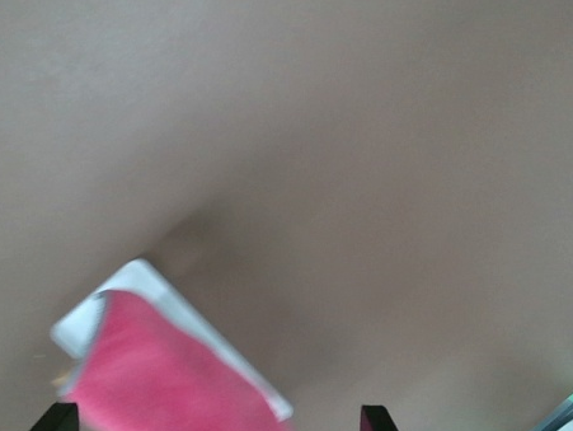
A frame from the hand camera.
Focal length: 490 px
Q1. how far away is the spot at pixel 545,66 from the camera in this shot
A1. 53.4 centimetres

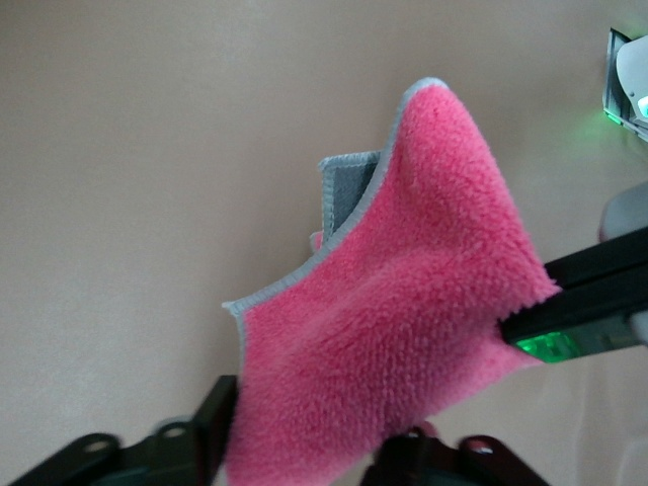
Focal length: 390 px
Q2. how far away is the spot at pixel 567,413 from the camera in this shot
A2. 53.8 centimetres

